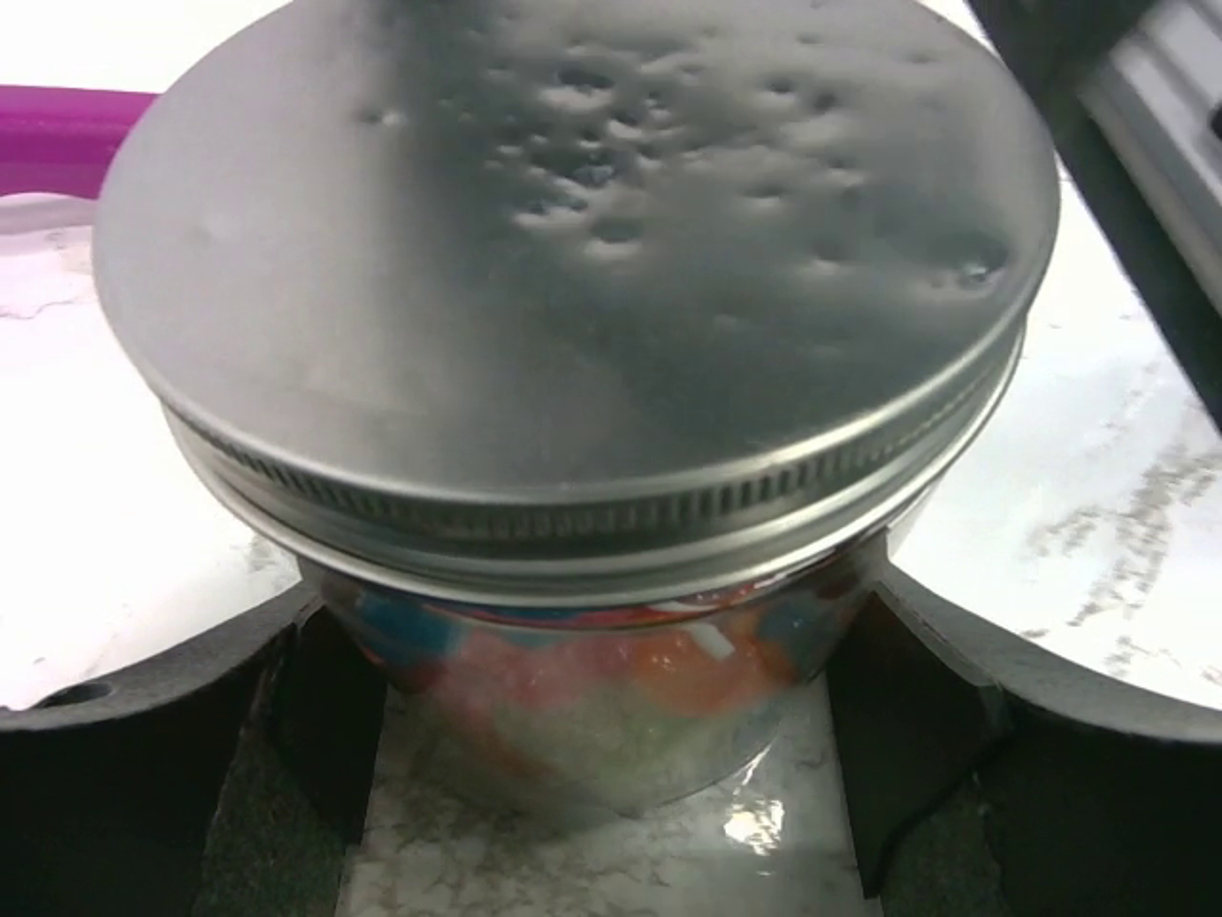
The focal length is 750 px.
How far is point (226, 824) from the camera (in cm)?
7.9
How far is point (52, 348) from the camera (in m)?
0.176
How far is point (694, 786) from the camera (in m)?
0.117
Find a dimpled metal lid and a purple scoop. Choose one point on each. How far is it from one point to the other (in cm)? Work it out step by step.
Dimpled metal lid: at (516, 300), depth ≈ 5.0 cm
Purple scoop: at (62, 134), depth ≈ 18.7 cm
Difference in the image plane ≈ 15.2 cm
Depth difference = 18.7 − 5.0 = 13.7 cm
Straight-line distance = √(difference in the image plane² + depth difference²) = √(15.2² + 13.7²) = 20.5 cm
